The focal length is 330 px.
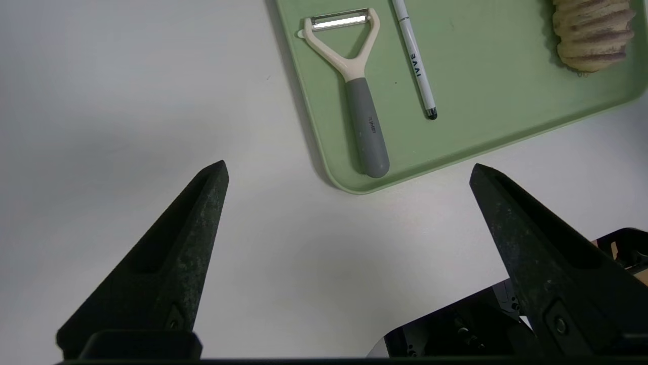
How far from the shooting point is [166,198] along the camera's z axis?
261 millimetres

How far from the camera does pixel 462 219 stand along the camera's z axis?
325mm

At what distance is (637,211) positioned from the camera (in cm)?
37.8

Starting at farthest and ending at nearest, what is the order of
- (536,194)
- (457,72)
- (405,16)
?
1. (536,194)
2. (457,72)
3. (405,16)

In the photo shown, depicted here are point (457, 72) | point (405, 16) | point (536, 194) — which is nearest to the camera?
point (405, 16)

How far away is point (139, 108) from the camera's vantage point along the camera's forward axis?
252 mm

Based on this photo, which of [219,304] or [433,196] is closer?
[219,304]

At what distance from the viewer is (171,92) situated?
0.257 m

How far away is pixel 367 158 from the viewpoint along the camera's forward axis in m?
0.276

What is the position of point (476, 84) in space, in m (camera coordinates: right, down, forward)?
(0.148, -0.097, 0.314)

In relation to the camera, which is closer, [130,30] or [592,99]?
[130,30]

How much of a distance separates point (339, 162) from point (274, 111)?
0.236 feet

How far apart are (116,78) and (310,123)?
15.3 centimetres

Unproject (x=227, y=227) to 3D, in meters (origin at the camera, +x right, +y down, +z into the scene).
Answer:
(-0.081, 0.036, 0.274)

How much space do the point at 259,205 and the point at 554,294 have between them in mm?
228

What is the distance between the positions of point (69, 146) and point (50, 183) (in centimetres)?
3.1

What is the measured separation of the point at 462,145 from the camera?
12.45 inches

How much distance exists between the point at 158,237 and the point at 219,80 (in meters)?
0.209

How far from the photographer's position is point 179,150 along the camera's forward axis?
0.856 ft

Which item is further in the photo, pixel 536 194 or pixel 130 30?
pixel 536 194

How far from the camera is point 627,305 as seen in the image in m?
0.067

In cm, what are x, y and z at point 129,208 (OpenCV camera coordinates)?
(-15.3, 1.8, 25.6)

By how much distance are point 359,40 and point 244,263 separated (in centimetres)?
21.7
